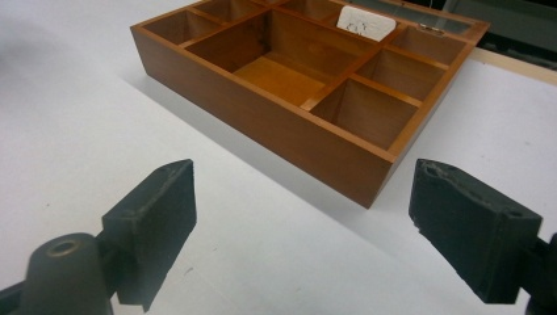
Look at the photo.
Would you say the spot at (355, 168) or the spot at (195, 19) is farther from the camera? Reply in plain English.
When the spot at (355, 168) and the spot at (195, 19) are compared by camera distance, the farther is the spot at (195, 19).
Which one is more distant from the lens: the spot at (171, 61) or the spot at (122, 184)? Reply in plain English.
Of the spot at (171, 61) and the spot at (122, 184), the more distant from the viewpoint is the spot at (171, 61).
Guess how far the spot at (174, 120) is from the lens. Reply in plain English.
The estimated depth of the spot at (174, 120) from the camera is 0.25 m.
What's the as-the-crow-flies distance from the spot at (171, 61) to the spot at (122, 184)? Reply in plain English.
Measured in 3D, the distance from the spot at (171, 61) to the spot at (122, 184) is 0.11 m.
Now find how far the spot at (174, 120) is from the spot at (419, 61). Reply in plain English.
The Euclidean distance from the spot at (419, 61) to the spot at (174, 120) measures 0.22 m.
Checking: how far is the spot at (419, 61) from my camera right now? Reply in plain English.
Measured from the camera, the spot at (419, 61) is 0.24 m away.
